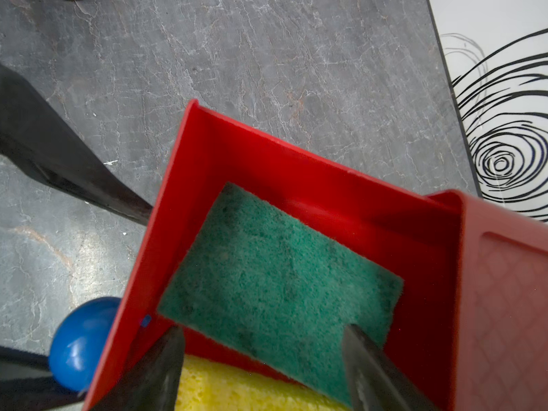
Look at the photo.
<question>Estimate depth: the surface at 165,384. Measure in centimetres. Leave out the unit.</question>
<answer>7.7</answer>
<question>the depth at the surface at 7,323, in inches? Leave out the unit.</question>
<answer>8.7</answer>
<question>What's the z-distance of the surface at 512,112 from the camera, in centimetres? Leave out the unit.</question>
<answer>37.9</answer>
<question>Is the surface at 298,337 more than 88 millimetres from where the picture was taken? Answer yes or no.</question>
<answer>Yes.</answer>
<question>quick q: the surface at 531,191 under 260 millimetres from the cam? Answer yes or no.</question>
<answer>No.</answer>
